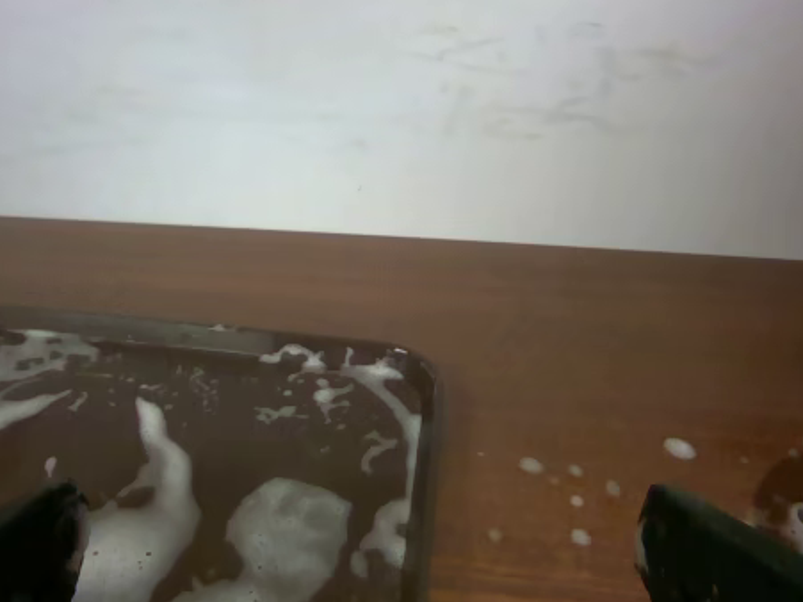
Looking down the gripper's axis, how far ahead of the tips is the wide tray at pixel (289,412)? (in inches)
The wide tray is 9.2 inches ahead.
sideways offset the wide tray vs gripper
(in inches)
Around 1.8 inches to the left.
